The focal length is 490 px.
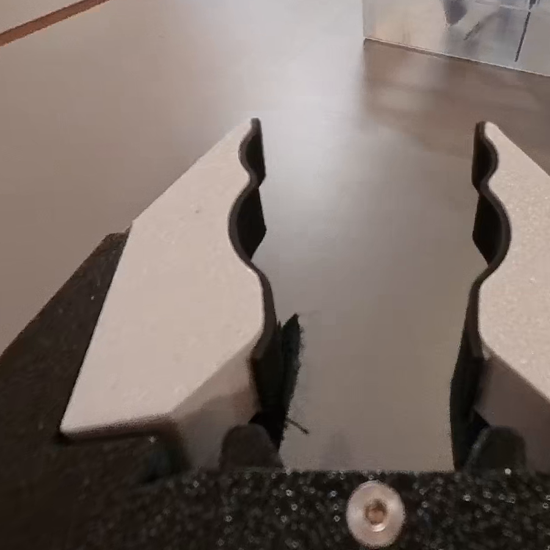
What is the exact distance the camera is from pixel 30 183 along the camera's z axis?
0.284m

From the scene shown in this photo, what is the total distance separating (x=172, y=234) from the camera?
96 millimetres

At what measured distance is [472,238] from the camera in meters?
0.236

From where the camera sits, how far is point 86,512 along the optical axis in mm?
65

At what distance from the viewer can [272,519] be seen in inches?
2.22

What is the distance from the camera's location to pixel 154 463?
0.228 feet

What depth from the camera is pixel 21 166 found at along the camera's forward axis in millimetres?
294

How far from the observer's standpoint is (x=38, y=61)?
376mm

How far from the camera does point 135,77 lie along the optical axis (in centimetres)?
35.6
